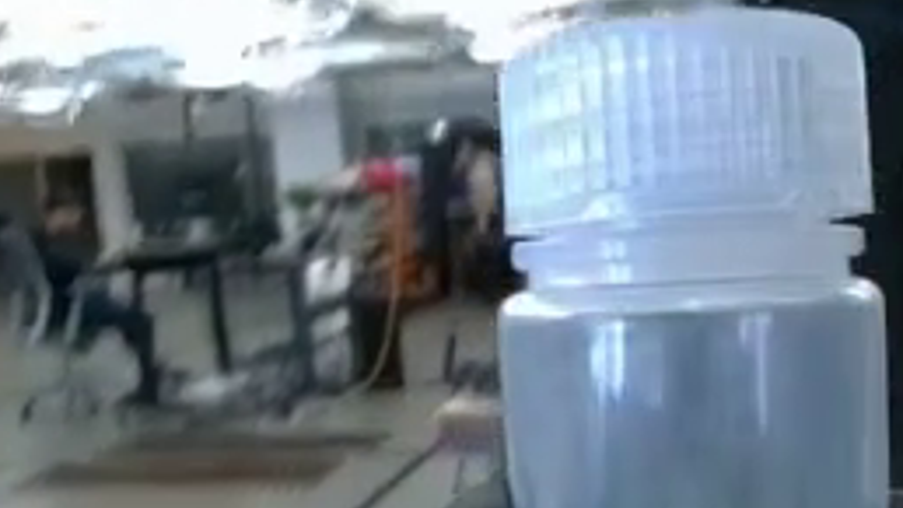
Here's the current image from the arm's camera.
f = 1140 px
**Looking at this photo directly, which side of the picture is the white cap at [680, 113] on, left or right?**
right

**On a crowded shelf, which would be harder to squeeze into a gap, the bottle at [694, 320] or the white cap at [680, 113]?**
the bottle

